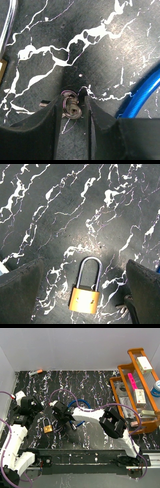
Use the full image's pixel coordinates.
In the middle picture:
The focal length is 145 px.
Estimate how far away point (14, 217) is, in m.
0.283
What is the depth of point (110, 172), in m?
0.322
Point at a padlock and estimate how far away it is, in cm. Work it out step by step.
Location: (84, 297)
Edges: (81, 312), (92, 256)
Span in the image = √((92 − 81)² + (312 − 256)²) = 57 px
Actual span ≈ 11.6 cm
Distance = focal length × actual span / span in the image = 145 × 11.6 / 57 = 29.5 cm
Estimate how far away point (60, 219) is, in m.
0.300
